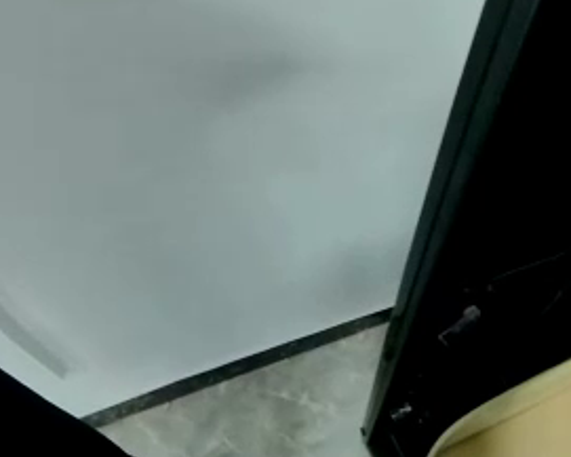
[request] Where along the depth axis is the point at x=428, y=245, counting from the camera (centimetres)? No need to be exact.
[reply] 23 centimetres
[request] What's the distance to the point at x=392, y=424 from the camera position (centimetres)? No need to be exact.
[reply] 57 centimetres
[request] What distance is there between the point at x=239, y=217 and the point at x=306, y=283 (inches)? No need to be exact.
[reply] 9 inches
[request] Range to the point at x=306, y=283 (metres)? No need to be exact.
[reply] 0.75 metres
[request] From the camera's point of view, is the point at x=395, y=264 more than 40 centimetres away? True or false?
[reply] true
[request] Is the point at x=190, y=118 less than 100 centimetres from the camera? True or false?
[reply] true
